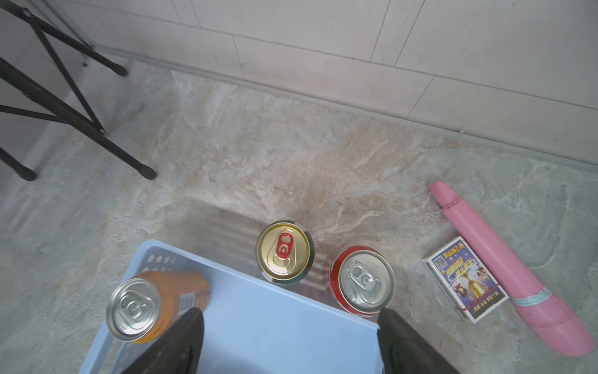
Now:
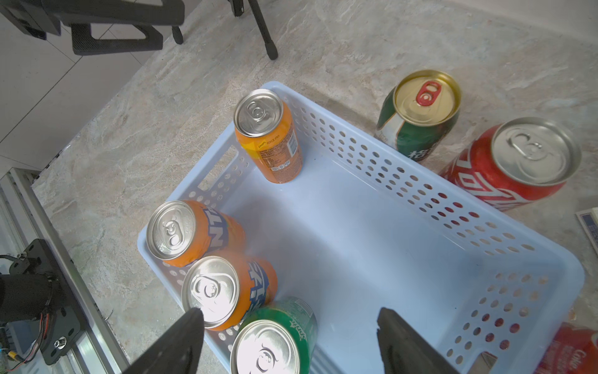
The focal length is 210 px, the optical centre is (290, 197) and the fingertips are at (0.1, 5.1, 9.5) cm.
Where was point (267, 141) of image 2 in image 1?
[152, 333]
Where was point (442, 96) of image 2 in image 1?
[296, 245]
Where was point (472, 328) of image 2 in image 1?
out of view
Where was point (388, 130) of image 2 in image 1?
[266, 275]
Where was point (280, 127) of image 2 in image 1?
[162, 311]
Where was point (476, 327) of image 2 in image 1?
out of view
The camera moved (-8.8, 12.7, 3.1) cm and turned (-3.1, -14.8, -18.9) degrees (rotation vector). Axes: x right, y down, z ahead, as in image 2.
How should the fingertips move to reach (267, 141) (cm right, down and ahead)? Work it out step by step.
Match in image 1: (152, 333)
Lens distortion: small, but non-square pixels can throw off triangulation
Depth ≈ 21.9 cm
Right of the camera ≈ -2.3 cm
Down from the camera ≈ -5.5 cm
From the fingertips = (right, down, depth) - fingertips = (-2.3, -5.5, 21.9) - (0.1, 5.1, 9.5) = (-2.4, -10.6, 12.4) cm
Between the fingers? no
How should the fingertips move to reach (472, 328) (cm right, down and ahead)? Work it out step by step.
Match in image 1: out of view, so can't triangulate
Depth ≈ 19.8 cm
Right of the camera ≈ 17.4 cm
Down from the camera ≈ 11.5 cm
From the fingertips = (right, down, depth) - fingertips = (17.4, 11.5, 19.8) - (0.1, 5.1, 9.5) = (17.3, 6.4, 10.3) cm
Between the fingers? no
